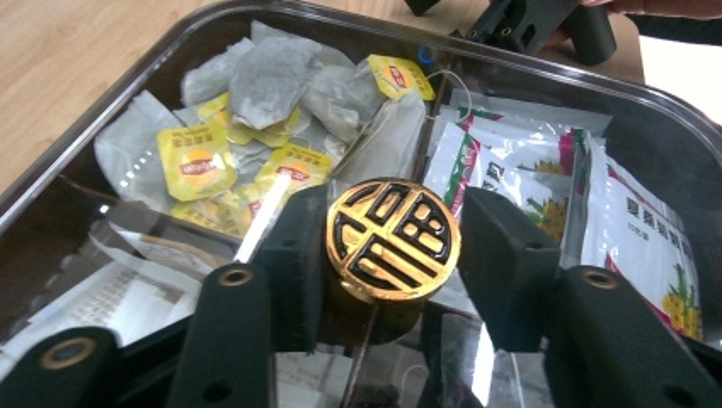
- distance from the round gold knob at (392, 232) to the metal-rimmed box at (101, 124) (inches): 4.9
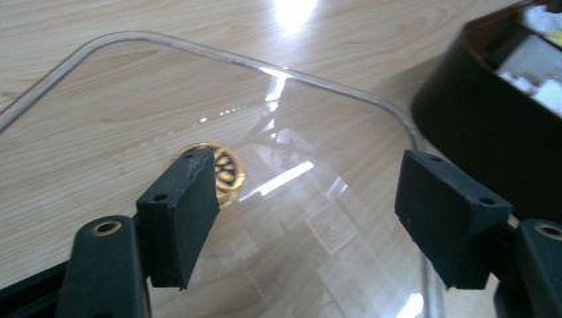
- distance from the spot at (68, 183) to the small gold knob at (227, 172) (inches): 3.5
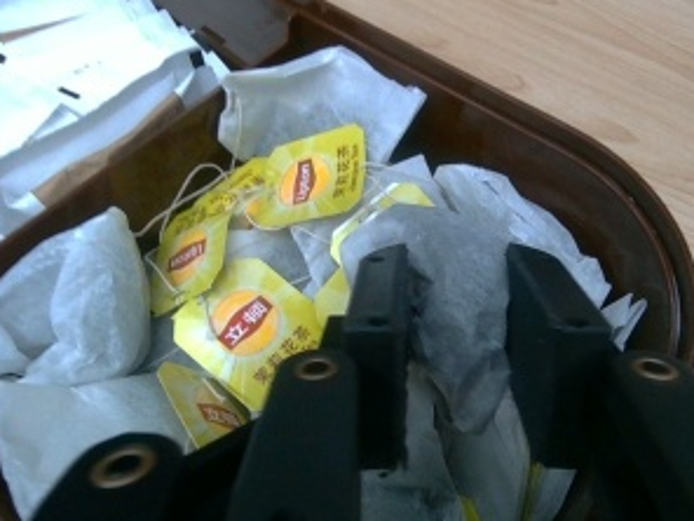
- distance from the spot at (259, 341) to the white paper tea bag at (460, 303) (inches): 2.2
